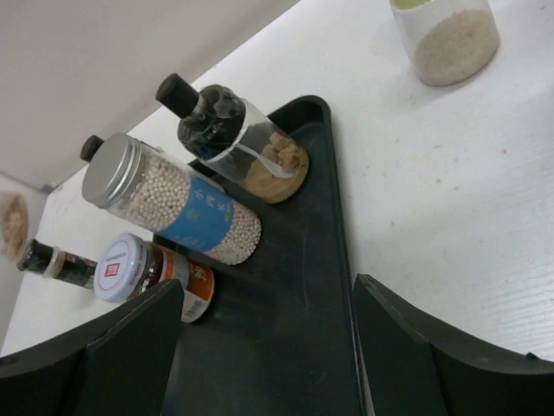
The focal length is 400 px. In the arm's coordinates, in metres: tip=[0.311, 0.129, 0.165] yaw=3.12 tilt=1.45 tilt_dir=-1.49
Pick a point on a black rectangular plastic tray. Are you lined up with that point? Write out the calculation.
Black rectangular plastic tray: at (299, 393)
Going straight down, the gripper lands at: (421, 357)
Error right in the picture ≈ -0.094 m
Error up in the picture ≈ -0.011 m
Picture right, in the arm's axes = (cos(yaw), sin(yaw)) = (cos(3.12), sin(3.12)) = (-1.000, 0.022)
Picture up, in the arm's axes = (-sin(yaw), cos(yaw)) = (-0.022, -1.000)
Move = error right * picture right + error up * picture up = -0.094 * (-1.000, 0.022) + (-0.011) * (-0.022, -1.000) = (0.094, 0.009) m
Goal = tip + move = (0.311, 0.129) + (0.094, 0.009) = (0.405, 0.138) m
Distance to move = sqrt(0.094^2 + 0.009^2) = 0.094 m
Lined up (within 0.02 m)? 0.094 >= 0.02, so no
